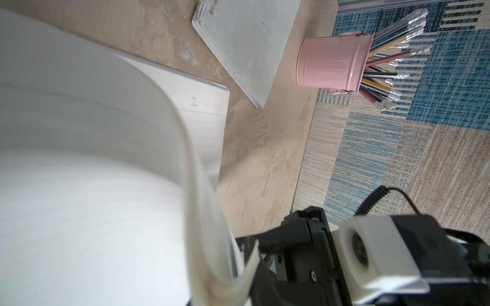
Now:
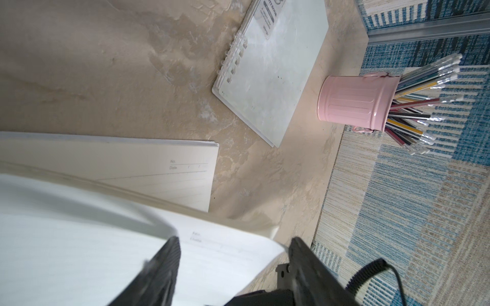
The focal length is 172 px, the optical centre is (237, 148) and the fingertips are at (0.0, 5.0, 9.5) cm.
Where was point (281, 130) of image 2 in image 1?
[265, 89]
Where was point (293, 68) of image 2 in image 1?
[276, 16]
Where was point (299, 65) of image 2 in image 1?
[282, 16]
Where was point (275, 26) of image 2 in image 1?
out of view
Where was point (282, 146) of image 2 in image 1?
[266, 109]
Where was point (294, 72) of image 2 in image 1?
[278, 22]
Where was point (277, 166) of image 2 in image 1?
[261, 130]
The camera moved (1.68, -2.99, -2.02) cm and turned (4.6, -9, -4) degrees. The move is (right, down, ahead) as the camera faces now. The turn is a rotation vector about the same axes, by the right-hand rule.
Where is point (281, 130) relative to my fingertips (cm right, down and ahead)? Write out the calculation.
Match in image 1: (265, 89)
Lens distortion: small, but non-square pixels can throw off triangulation
Depth: about 26.8 cm
Right of the camera = (x - centre x) * depth / focal length = (281 - 237) * 26.8 / 172 = 6.9 cm
Down from the camera = (y - centre y) * depth / focal length = (130 - 148) * 26.8 / 172 = -2.8 cm
Offset = (right, down, depth) - fingertips = (6.9, -2.8, 26.8) - (0.0, 5.0, 9.5) = (6.9, -7.8, 17.3) cm
Would the fingertips close on that exact spot? no
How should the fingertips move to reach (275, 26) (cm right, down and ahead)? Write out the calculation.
Match in image 1: out of view, so can't triangulate
Depth: about 19.5 cm
Right of the camera: about 4.3 cm
Down from the camera: about -13.1 cm
Offset = (right, down, depth) - fingertips = (4.3, -13.1, 19.5) - (0.0, 5.0, 9.5) = (4.3, -18.1, 10.0) cm
Would the fingertips close on that exact spot? no
